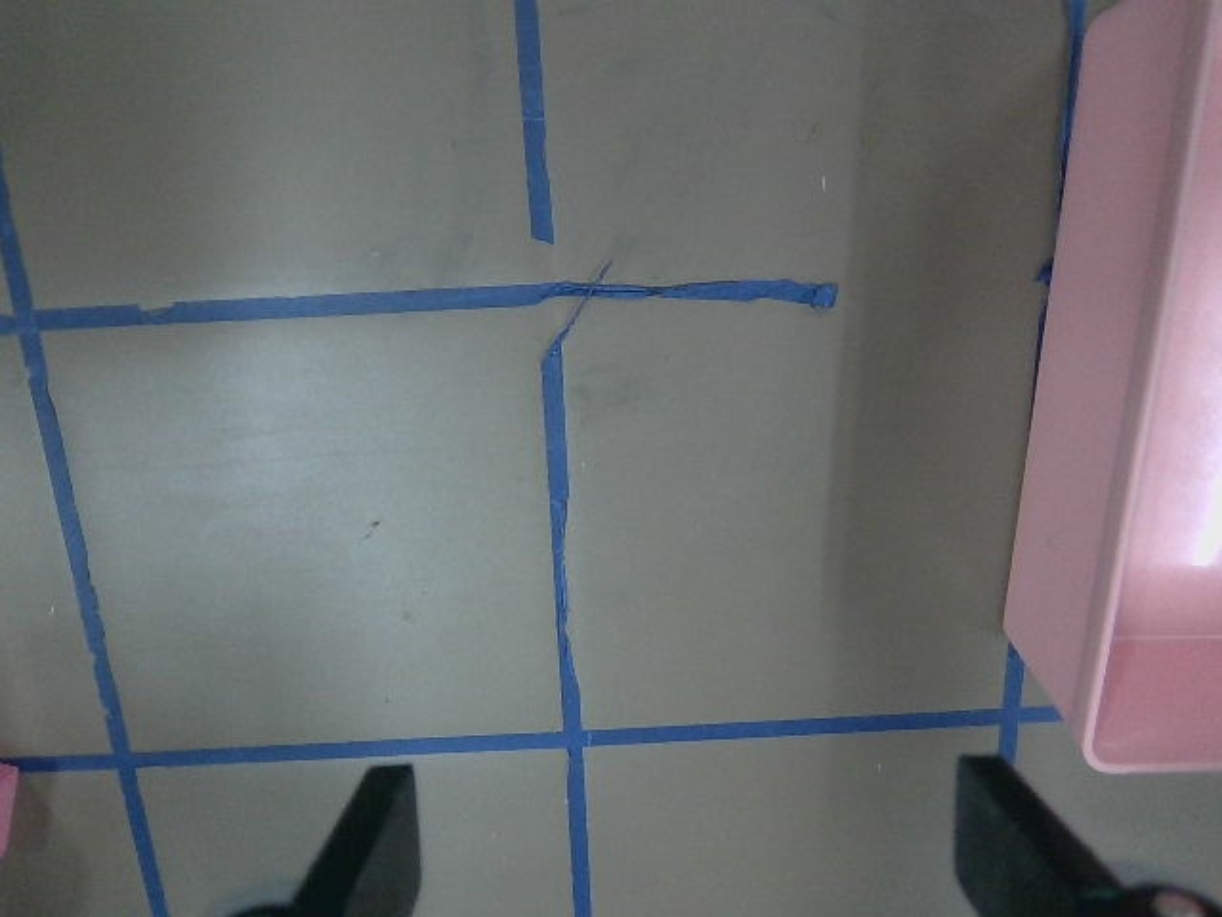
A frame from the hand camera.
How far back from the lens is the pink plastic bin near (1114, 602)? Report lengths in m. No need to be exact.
0.35
